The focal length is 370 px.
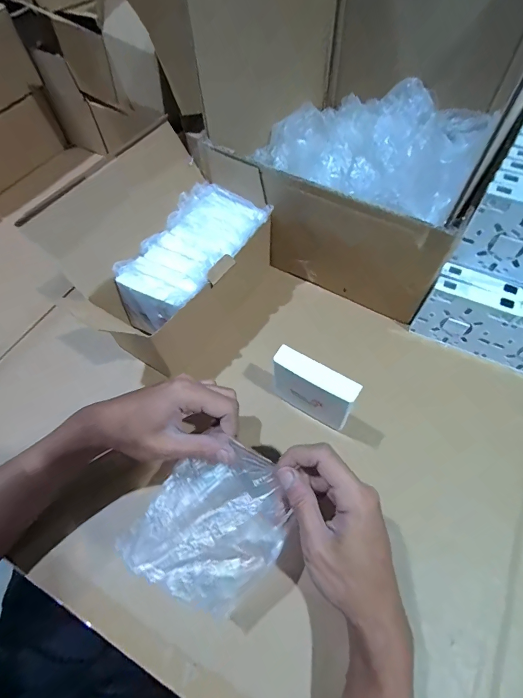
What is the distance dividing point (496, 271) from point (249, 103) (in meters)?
0.384

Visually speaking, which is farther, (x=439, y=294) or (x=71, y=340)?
(x=71, y=340)

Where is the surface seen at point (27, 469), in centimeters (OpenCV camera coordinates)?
(-19.8, 10.2, 31.1)

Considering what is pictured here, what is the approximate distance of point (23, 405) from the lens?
43.5cm

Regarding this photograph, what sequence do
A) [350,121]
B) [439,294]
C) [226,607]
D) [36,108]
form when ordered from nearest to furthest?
[226,607] < [439,294] < [350,121] < [36,108]

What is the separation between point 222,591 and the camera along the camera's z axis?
0.276m

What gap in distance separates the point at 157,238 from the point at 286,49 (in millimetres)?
310

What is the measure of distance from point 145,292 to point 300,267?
0.707 ft

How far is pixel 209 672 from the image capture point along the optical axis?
0.299 meters

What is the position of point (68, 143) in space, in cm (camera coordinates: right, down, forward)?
(-35.4, -37.8, 67.4)

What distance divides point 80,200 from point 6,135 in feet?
1.215

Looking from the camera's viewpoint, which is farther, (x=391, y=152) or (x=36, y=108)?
(x=36, y=108)

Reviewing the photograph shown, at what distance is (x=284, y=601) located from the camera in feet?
1.066

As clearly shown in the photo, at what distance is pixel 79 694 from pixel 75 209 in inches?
18.04

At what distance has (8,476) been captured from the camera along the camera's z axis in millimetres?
310

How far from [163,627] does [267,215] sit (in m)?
0.422

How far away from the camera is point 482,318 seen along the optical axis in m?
0.398

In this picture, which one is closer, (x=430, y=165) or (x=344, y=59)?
(x=430, y=165)

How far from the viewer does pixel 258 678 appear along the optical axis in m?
0.297

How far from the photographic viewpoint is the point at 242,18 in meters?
0.395

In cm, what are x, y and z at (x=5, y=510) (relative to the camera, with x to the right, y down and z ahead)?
(-21.4, 13.5, 30.7)

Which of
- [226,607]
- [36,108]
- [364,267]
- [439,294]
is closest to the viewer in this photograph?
[226,607]

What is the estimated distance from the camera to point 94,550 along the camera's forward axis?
34.9cm
